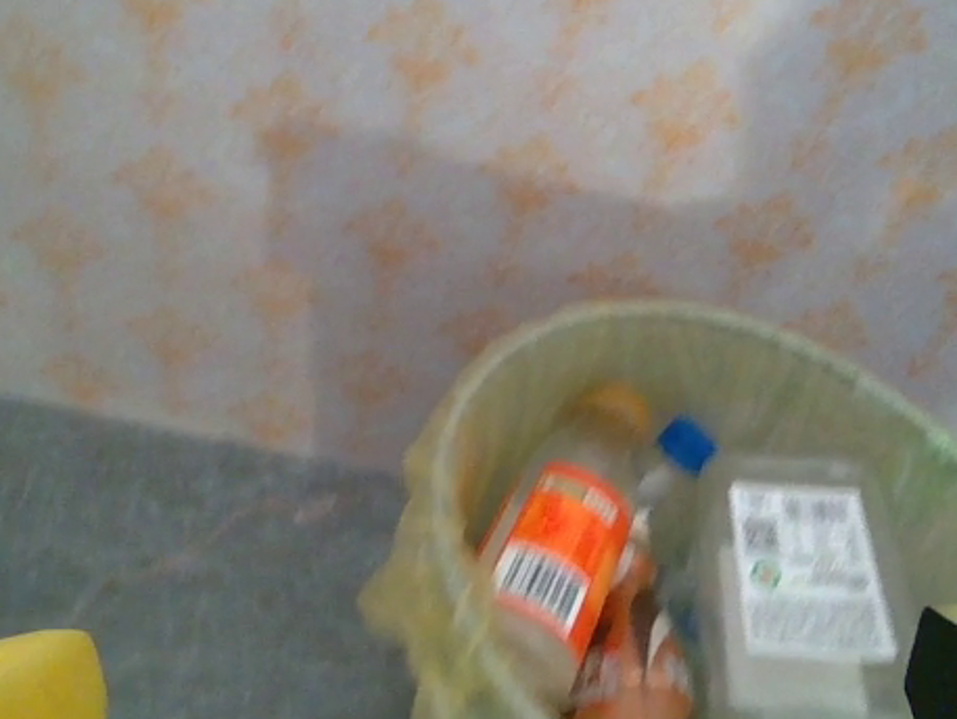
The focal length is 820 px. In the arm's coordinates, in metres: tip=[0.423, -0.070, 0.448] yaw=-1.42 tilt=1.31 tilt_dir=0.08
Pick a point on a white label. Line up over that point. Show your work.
White label: at (799, 577)
Spot straight below the gripper: below the image
Offset right in the image ~ 0.183 m
Offset up in the image ~ 0.159 m
Image right, in the arm's axes = (cos(yaw), sin(yaw)) = (cos(-1.42), sin(-1.42)) = (0.150, -0.989)
Image up, in the arm's axes = (-sin(yaw), cos(yaw)) = (0.989, 0.150)
Move = offset right * image right + offset up * image up = 0.183 * (0.150, -0.989) + 0.159 * (0.989, 0.150) = (0.185, -0.157) m
Target = tip + move = (0.423, -0.070) + (0.185, -0.157) = (0.608, -0.227) m
Distance to move = sqrt(0.185**2 + (-0.157)**2) = 0.243 m
Lined up before moving (within 0.02 m)? 0.243 >= 0.02, so no
